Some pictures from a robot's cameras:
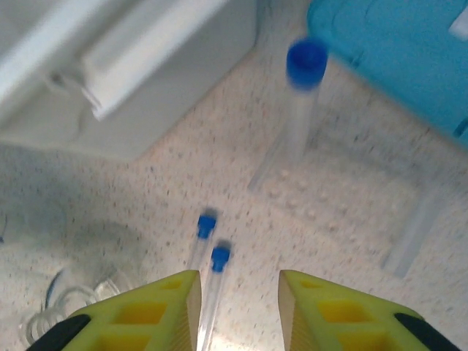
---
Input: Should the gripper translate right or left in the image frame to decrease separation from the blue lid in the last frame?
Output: right
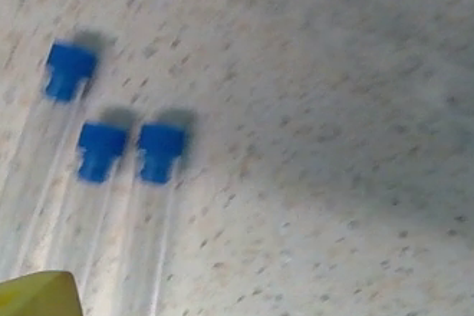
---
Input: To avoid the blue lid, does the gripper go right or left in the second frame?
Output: right
